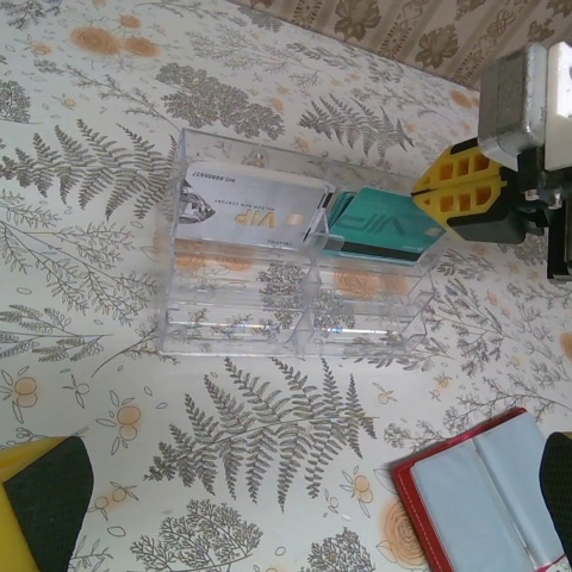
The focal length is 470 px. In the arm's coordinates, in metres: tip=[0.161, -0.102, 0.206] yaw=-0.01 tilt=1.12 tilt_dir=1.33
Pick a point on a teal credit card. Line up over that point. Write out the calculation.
Teal credit card: pixel (381, 225)
Spot straight below the gripper: (154, 551)
Error right in the image ≈ 0.104 m
Error up in the image ≈ 0.190 m
Image right, in the arm's axes = (cos(yaw), sin(yaw)) = (cos(-0.01), sin(-0.01)) = (1.000, -0.010)
Image up, in the arm's axes = (-sin(yaw), cos(yaw)) = (0.010, 1.000)
Move = error right · image right + error up · image up = 0.104 · (1.000, -0.010) + 0.190 · (0.010, 1.000) = (0.106, 0.189) m
Target = tip + move = (0.161, -0.102) + (0.106, 0.189) = (0.267, 0.087) m
Distance to move = √(0.106² + 0.189²) = 0.217 m
Already lined up (within 0.02 m)? 0.217 ≥ 0.02, so no
